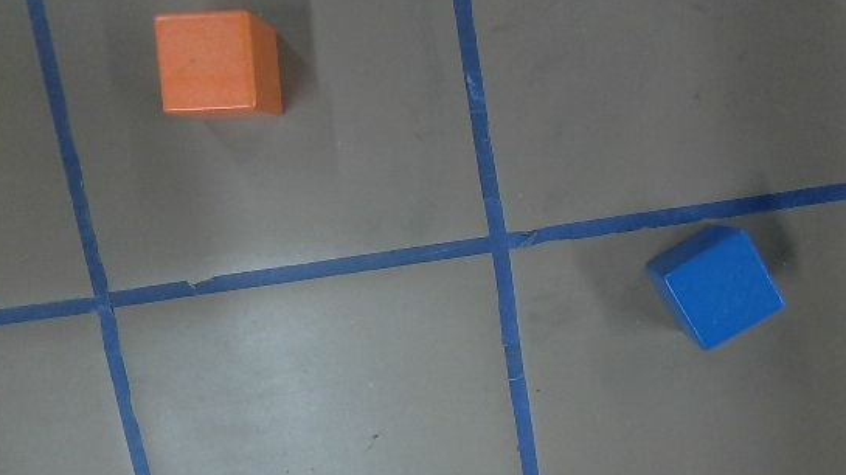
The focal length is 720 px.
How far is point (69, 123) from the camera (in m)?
0.421
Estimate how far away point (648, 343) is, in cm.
44.0
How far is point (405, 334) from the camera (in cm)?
44.1
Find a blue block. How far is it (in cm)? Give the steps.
Location: (714, 283)
Opposite edges: (689, 238), (741, 331)
Size in the image = sqrt((741 - 689)**2 + (331 - 238)**2) = 107 px
Actual size ~ 6.1 cm
Distance = focal length * actual size / size in the image = 720 * 6.1 / 107 = 41.0 cm
